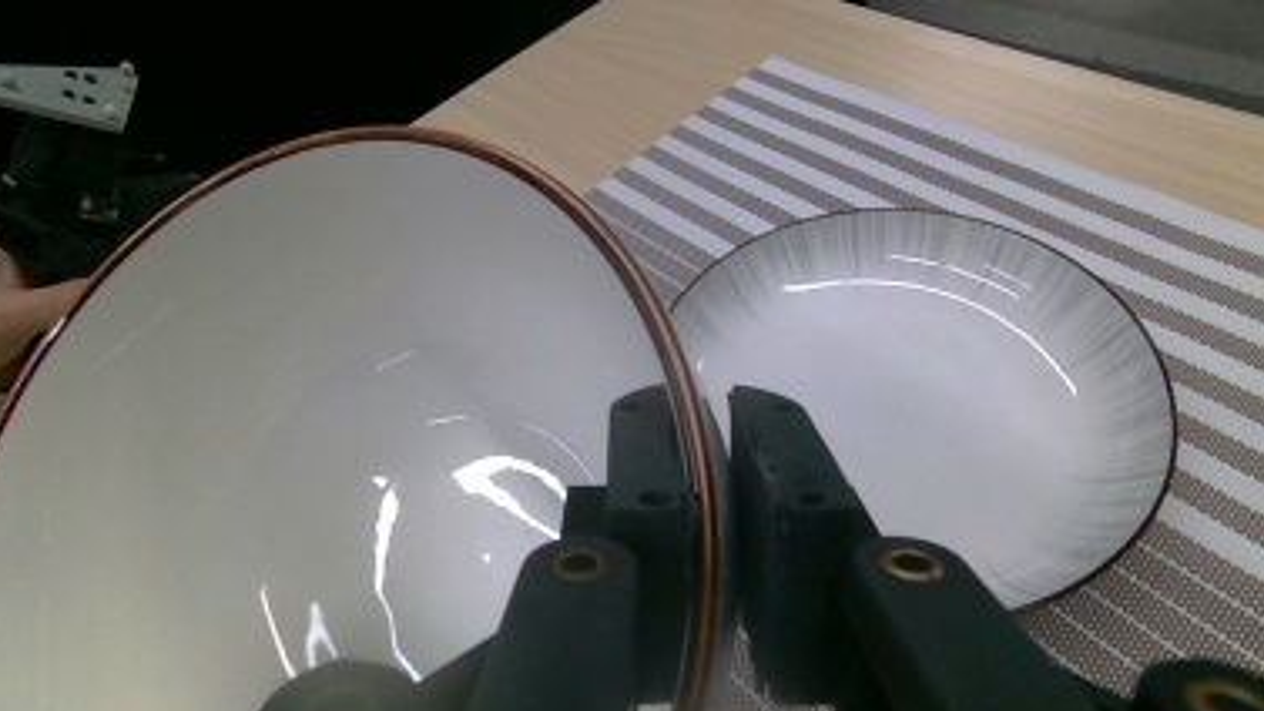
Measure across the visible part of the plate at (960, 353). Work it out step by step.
Actual size ≈ 17.6 cm
Edges: (771, 232), (1145, 526)
Apparent size = sqrt((1145 - 771)^2 + (526 - 232)^2) = 476 px
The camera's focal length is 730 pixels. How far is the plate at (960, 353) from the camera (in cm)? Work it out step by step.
Depth = focal length * actual size / apparent size = 730 * 17.6 / 476 = 27.0 cm
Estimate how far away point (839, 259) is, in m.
0.318
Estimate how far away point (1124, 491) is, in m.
0.232
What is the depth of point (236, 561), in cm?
16.9
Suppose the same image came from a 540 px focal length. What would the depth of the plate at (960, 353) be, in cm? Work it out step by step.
Depth = focal length * actual size / apparent size = 540 * 17.6 / 476 = 20.0 cm
